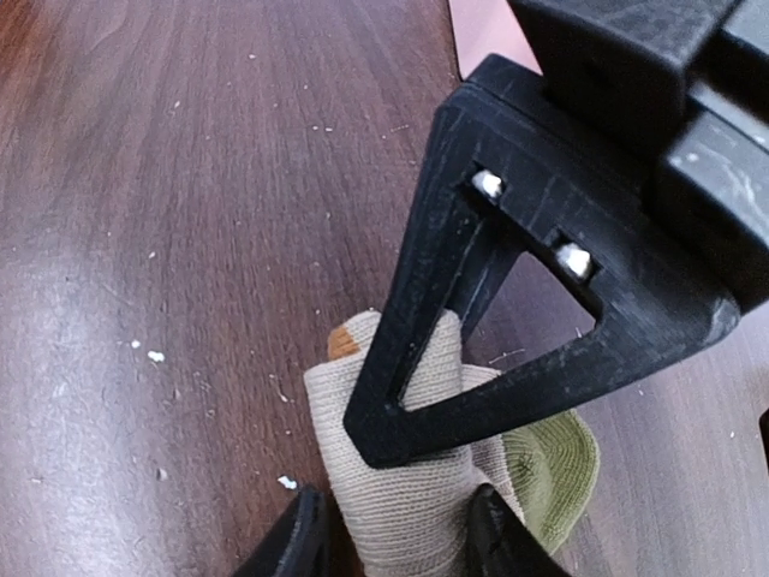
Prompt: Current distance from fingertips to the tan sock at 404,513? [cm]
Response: about 0.9 centimeters

